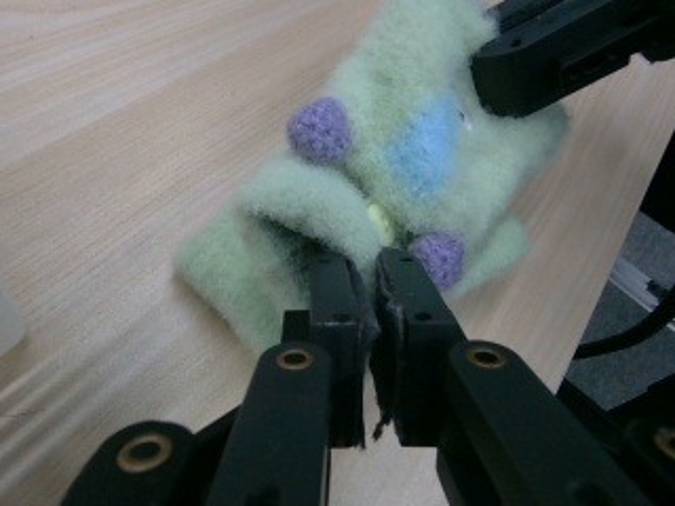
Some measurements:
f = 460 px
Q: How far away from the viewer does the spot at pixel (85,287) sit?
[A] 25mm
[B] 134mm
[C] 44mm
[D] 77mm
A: B
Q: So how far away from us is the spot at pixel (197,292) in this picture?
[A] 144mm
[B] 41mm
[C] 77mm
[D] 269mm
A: A
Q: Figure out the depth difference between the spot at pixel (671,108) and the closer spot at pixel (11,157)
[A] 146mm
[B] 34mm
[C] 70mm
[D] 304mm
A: A
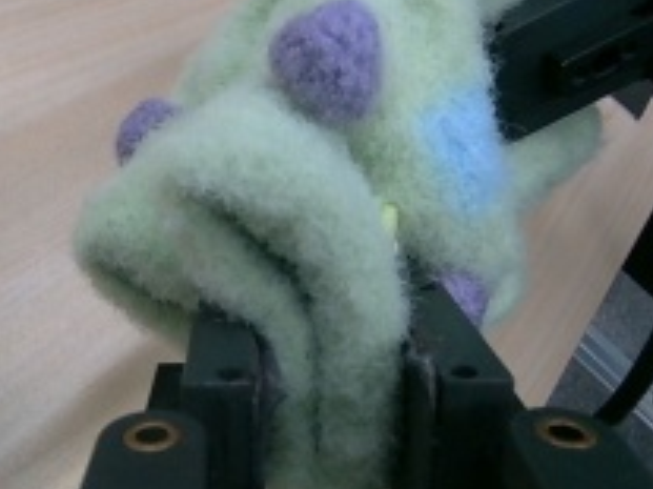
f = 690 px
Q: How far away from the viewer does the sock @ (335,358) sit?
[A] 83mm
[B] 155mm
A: A
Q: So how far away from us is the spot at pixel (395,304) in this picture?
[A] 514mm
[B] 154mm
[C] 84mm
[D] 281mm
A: C
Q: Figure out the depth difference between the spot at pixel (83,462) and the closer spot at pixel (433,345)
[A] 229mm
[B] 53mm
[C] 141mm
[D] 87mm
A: D
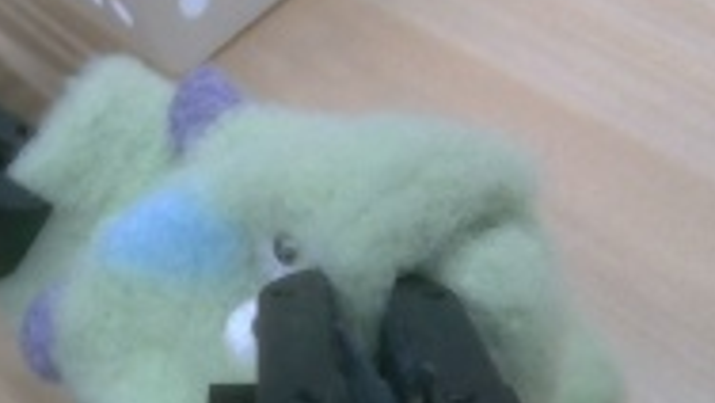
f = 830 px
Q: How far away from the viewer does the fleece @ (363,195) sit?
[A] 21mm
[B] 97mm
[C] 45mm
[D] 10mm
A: B
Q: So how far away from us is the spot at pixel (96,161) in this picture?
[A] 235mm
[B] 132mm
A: B
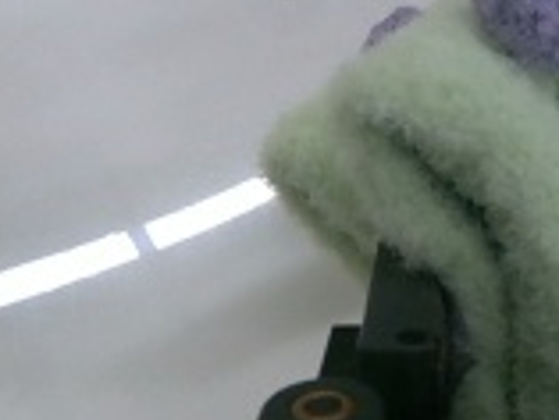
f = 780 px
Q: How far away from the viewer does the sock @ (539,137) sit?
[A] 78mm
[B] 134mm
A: A
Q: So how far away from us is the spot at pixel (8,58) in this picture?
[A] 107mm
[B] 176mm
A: B
